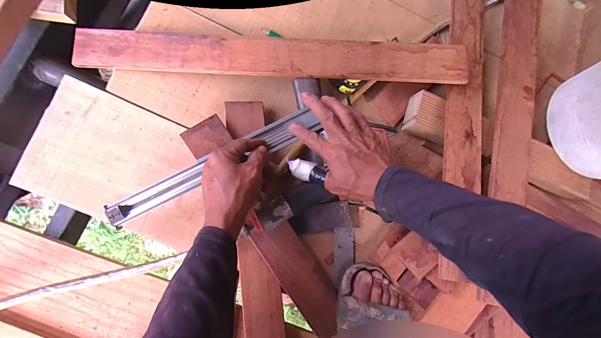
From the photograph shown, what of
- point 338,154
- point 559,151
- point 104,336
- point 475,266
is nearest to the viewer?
point 475,266

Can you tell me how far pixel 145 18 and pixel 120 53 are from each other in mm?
79

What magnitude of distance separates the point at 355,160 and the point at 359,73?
16.9 cm

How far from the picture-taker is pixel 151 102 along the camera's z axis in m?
0.49

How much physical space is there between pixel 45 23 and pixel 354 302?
710 millimetres

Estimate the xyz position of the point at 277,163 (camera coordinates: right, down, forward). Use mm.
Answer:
(-40, -10, 500)

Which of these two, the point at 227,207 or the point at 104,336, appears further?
the point at 104,336

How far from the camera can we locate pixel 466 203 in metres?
0.30

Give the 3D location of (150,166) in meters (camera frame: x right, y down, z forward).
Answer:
(-0.252, -0.004, 0.479)

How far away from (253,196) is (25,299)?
0.37 m

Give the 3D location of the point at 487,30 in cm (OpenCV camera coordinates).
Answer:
(39.1, -29.1, 59.7)

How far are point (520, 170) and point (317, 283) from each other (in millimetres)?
387

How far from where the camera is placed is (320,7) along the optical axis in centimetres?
53.5

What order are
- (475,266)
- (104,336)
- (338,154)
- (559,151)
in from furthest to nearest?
(559,151) > (104,336) > (338,154) > (475,266)

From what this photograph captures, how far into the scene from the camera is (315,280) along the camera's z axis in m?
0.47

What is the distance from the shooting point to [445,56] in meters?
0.47

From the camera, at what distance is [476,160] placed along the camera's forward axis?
471 mm

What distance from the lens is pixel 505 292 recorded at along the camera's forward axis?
27.7 centimetres

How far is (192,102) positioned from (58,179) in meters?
0.24

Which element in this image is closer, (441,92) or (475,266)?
(475,266)

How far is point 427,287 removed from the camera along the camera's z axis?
50.2 centimetres

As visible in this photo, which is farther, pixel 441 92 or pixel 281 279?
pixel 441 92

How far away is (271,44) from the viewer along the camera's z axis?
0.47 metres
